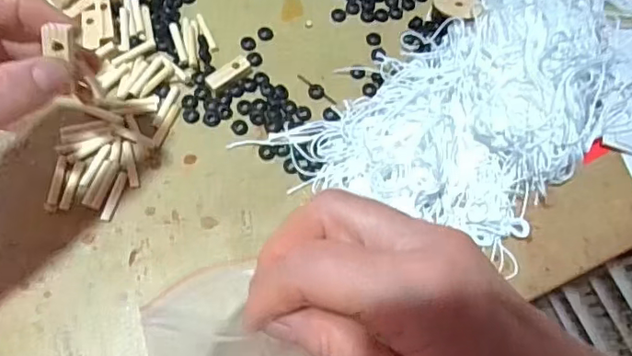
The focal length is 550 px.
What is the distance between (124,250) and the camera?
12.46 inches

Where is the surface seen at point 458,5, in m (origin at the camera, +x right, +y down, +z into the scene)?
(0.096, -0.117, 0.372)

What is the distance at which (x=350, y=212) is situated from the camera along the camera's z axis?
201 millimetres

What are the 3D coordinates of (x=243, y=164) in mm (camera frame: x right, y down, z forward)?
(-45, -9, 342)

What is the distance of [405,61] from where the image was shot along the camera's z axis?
35.0cm

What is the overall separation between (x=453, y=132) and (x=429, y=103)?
0.072 ft

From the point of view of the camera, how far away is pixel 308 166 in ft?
1.11

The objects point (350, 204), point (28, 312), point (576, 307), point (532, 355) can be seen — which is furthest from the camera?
point (576, 307)

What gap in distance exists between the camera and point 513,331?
0.18m

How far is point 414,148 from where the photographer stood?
1.031 feet

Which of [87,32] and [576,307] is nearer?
[87,32]

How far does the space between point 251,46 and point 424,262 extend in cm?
23.9

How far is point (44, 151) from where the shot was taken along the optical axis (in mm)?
332

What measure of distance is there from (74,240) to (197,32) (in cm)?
15.5

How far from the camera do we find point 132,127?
0.34 metres

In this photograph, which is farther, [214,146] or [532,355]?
[214,146]

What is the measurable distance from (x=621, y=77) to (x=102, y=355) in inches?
13.63

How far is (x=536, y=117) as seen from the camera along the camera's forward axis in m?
0.33

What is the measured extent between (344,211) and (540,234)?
0.584 feet

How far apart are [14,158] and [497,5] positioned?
311mm

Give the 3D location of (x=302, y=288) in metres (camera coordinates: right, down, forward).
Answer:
(-0.005, 0.037, 0.186)

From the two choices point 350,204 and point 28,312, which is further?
point 28,312

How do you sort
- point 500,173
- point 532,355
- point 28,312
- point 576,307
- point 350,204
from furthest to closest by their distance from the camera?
point 576,307 → point 500,173 → point 28,312 → point 350,204 → point 532,355
